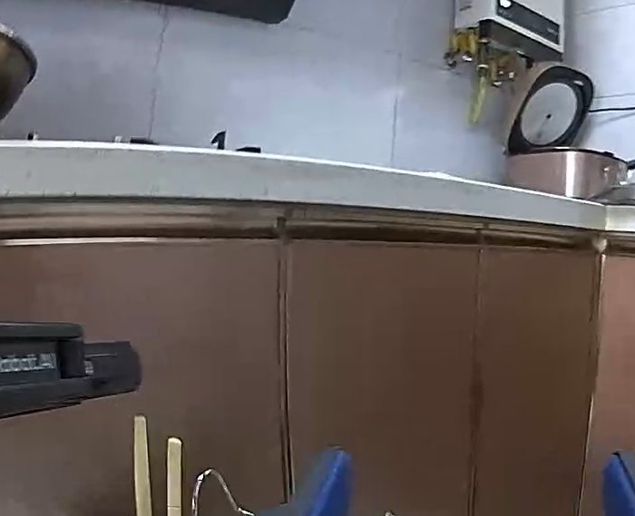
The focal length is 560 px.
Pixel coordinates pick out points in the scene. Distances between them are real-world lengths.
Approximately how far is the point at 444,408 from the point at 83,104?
834mm

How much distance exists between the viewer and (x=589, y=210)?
83.5 cm

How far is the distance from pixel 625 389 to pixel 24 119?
1182 millimetres

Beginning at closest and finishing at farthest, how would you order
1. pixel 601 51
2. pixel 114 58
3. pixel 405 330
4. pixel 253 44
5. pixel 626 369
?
pixel 405 330, pixel 626 369, pixel 114 58, pixel 253 44, pixel 601 51

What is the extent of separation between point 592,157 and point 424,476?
0.93 meters

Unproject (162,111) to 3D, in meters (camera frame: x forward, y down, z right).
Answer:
(1.053, -0.286, -0.316)

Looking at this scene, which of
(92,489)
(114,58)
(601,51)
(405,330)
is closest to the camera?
(92,489)

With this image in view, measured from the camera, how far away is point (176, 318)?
0.52 meters

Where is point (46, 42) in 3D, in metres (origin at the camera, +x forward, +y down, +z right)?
(0.923, -0.406, -0.539)

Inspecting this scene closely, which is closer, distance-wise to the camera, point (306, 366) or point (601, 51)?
point (306, 366)

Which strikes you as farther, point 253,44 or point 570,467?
point 253,44

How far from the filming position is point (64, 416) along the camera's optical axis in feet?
1.51

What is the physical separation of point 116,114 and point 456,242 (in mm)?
702

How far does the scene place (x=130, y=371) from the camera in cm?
20.0

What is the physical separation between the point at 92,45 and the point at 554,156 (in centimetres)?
108.2

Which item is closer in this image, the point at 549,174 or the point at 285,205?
the point at 285,205

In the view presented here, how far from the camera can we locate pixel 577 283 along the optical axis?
2.767 feet

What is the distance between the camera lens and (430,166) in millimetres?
1398

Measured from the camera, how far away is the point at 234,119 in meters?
1.13

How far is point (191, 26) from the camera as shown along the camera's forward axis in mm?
1065

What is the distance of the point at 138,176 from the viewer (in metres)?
0.48

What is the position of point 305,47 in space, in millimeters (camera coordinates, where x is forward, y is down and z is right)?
(1203, -469, -48)

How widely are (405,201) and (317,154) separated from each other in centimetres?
62.5
